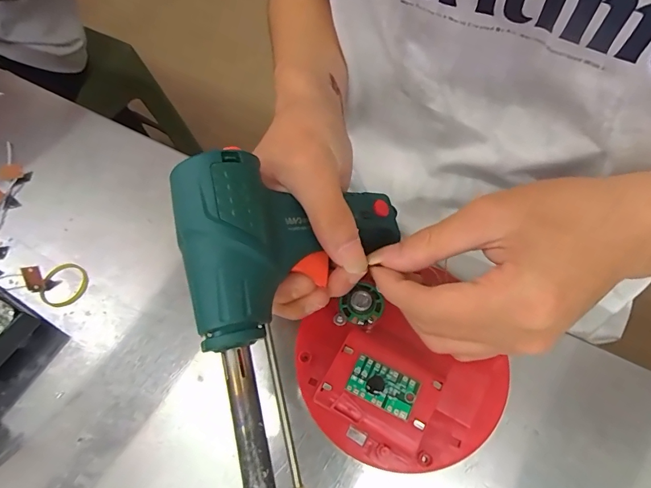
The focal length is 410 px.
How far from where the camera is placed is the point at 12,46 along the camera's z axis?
60.8 cm

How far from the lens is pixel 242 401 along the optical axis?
6.68 inches

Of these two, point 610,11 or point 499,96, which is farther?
point 499,96

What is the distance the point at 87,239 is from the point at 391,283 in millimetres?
230

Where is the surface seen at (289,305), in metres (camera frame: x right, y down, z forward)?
(-0.019, 0.033, 0.215)

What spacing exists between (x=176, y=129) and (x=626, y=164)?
3.033ft

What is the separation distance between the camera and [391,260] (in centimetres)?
21.0

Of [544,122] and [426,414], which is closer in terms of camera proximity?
[426,414]

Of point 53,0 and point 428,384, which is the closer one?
point 428,384

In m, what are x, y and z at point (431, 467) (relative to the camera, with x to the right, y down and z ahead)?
(0.056, 0.119, 0.216)

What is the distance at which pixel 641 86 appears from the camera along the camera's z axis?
0.218 m

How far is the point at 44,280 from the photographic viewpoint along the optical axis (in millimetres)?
281

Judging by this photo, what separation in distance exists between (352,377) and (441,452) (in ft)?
0.204

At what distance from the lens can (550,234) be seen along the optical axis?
17.3cm

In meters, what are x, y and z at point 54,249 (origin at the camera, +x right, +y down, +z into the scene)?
(-0.195, 0.004, 0.294)

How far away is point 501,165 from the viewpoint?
1.012ft

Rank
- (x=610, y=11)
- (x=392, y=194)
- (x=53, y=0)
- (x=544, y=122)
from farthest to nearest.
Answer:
1. (x=53, y=0)
2. (x=392, y=194)
3. (x=544, y=122)
4. (x=610, y=11)

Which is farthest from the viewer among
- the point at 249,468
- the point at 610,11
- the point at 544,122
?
the point at 544,122

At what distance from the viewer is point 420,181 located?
14.70 inches

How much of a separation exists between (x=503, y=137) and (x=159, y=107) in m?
0.829

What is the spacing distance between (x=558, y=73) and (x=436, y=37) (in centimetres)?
7.9

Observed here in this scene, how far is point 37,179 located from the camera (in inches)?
13.12

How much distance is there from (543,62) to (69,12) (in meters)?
0.758
